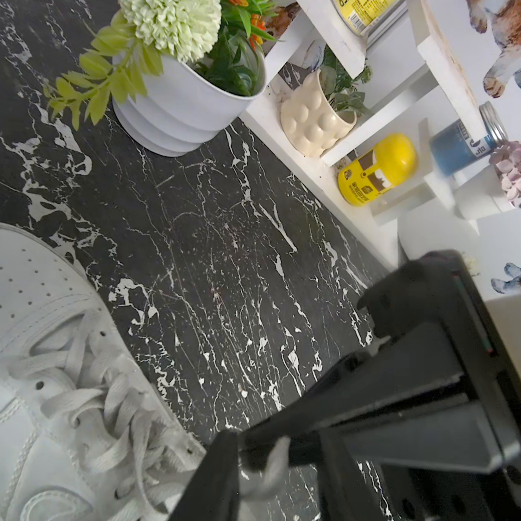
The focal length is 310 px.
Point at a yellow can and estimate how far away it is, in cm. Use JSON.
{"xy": [384, 166], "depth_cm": 48.5}
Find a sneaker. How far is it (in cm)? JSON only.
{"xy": [35, 411], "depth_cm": 15.2}
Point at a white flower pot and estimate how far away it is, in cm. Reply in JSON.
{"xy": [313, 126], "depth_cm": 45.5}
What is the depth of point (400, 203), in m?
0.546
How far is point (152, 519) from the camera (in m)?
0.135
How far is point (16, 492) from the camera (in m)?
0.148
